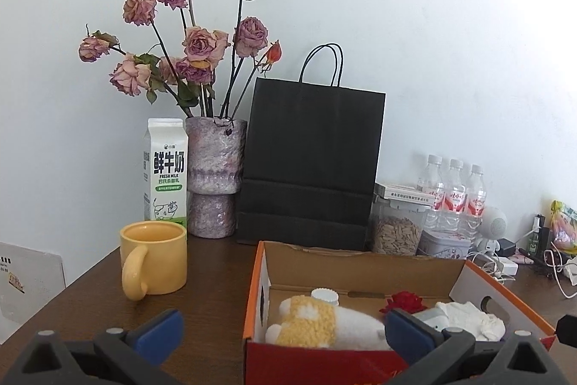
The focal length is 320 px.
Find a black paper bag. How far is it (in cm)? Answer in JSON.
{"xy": [312, 170], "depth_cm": 59.3}
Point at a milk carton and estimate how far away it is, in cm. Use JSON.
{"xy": [165, 170], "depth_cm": 53.7}
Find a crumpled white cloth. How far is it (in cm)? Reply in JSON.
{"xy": [471, 318], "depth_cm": 31.4}
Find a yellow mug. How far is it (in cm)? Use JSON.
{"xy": [154, 258], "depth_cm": 37.6}
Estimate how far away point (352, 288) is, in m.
0.456
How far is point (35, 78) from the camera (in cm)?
62.7
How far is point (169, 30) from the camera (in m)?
0.607
